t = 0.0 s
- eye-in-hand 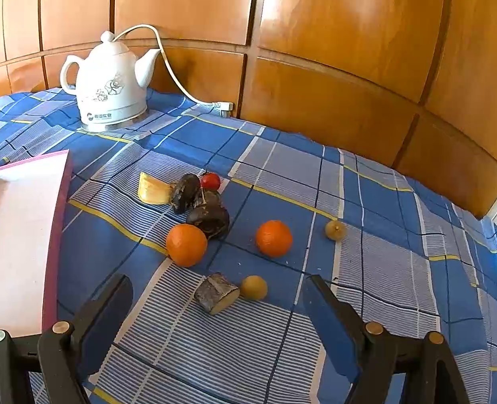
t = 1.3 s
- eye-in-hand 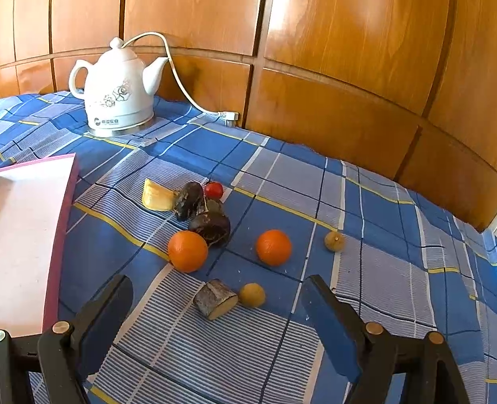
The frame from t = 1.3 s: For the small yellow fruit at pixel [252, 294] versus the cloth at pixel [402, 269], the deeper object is the cloth.
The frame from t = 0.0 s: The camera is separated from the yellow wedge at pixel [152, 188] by 273 mm.
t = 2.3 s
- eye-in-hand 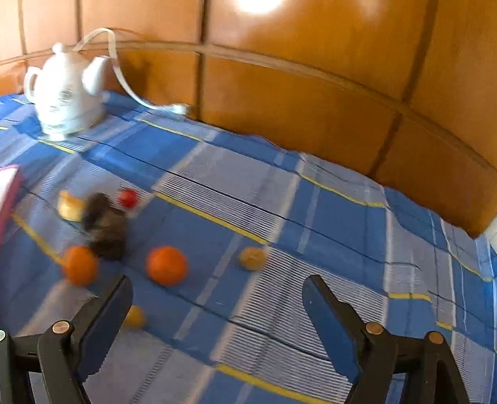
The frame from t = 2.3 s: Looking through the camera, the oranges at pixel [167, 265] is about 217 mm away.
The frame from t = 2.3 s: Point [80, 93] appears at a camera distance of 349 mm.
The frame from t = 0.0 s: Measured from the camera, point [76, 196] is 263 mm away.
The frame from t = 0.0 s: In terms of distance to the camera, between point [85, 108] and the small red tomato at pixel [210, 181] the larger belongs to point [85, 108].
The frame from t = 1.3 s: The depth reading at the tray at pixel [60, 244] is 203 mm.
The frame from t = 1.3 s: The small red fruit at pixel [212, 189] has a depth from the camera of 321 mm.
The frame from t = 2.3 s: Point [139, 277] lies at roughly 231 mm from the camera.
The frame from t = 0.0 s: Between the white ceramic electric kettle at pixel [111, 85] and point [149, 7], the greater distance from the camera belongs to point [149, 7].
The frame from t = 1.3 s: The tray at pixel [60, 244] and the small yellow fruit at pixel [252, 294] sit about 207 mm from each other.
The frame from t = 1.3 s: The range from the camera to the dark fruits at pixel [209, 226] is 248 mm.
